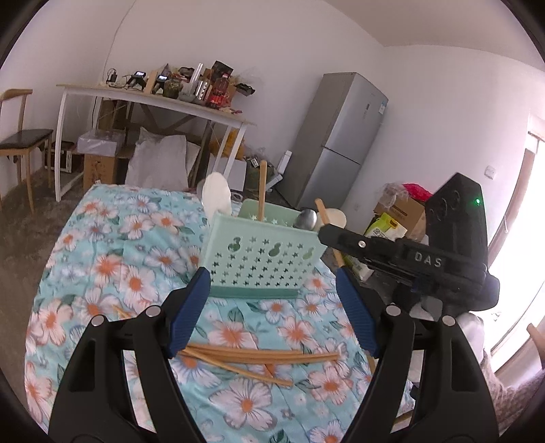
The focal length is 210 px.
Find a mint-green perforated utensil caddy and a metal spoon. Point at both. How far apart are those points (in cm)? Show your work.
Mint-green perforated utensil caddy: pixel (252, 259), depth ≈ 28.1 cm
Metal spoon: pixel (307, 219), depth ≈ 28.4 cm
Offset across the image ≈ 9.2 cm
Depth offset = 28.4 - 28.1 = 0.3 cm
Total distance = √(offset across the image² + depth offset²) = √(9.2² + 0.3²) = 9.2 cm
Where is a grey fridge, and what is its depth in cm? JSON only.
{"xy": [337, 133], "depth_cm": 190.0}
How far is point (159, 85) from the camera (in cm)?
103.3
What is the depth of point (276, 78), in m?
1.969
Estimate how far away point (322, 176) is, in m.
2.095
